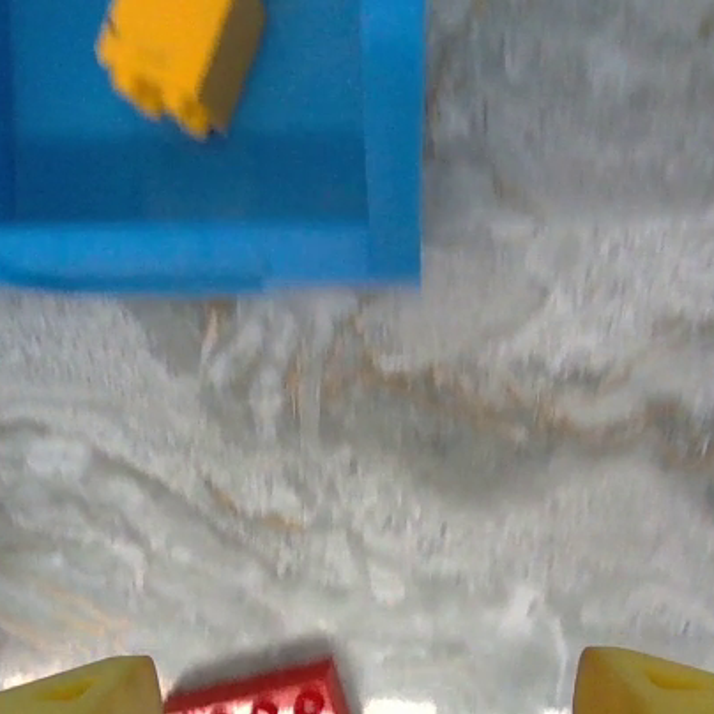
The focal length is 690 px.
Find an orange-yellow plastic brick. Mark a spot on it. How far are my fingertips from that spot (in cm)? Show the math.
Where the fingertips would meet: pixel (368, 686), depth ≈ 9.3 cm
Orange-yellow plastic brick: pixel (175, 57), depth ≈ 19.2 cm
Forward = object depth − fingertip depth = 19.2 − 9.3 = 9.9 cm
Right of the fingertips ≈ -5.3 cm
Down from the fingertips ≈ -13.9 cm
Distance = √(forward² + right² + down²) = √(9.9² + (-5.3)² + (-13.9)²) = 17.9 cm
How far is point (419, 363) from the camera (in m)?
0.230
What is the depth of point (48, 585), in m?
0.250
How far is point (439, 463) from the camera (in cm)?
23.2
